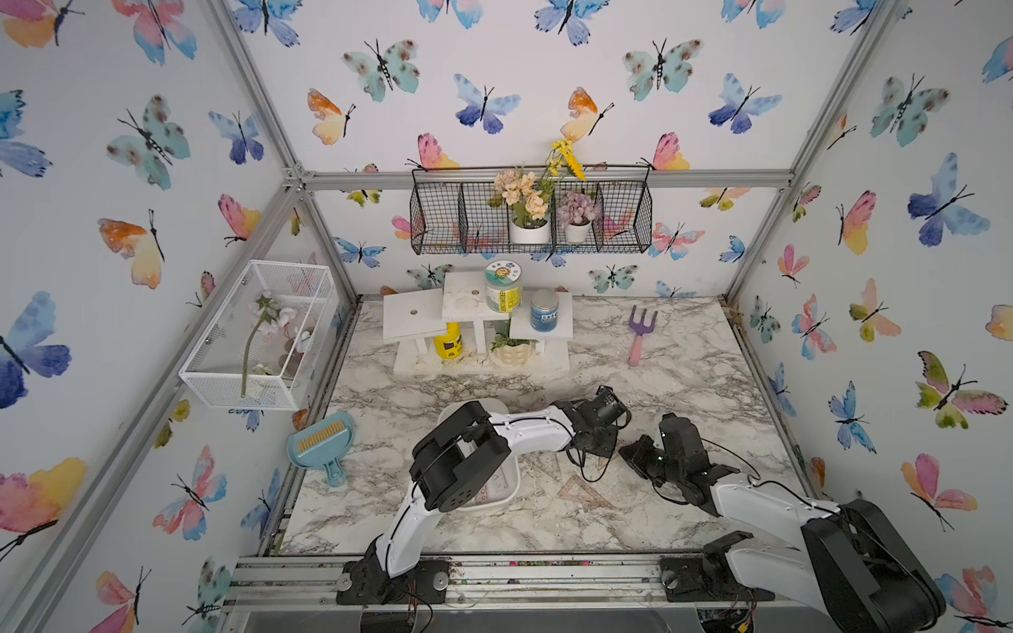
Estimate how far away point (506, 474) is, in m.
0.88
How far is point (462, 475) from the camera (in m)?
0.51
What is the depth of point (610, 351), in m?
1.11
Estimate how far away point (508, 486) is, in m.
0.87
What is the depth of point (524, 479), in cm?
88.7
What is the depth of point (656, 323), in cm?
117.4
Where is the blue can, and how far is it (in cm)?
(544, 303), 89.8 cm
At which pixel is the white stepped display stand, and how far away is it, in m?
(450, 327), 0.979 m
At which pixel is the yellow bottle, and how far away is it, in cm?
(450, 345), 101.4 cm
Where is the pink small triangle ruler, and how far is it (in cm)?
(597, 499), 85.6 cm
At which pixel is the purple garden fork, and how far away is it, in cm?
(641, 328), 116.4 cm
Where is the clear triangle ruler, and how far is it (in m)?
(549, 461), 0.908 m
